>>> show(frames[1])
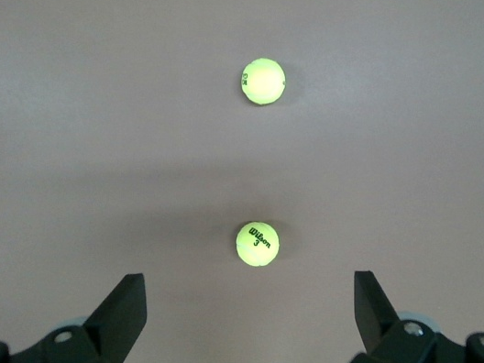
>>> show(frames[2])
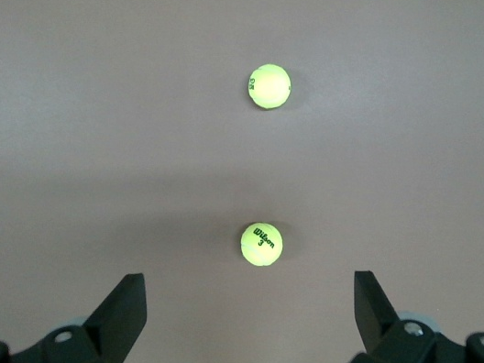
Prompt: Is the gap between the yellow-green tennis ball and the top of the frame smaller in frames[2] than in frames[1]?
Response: no

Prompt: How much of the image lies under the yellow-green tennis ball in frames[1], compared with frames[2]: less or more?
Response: more

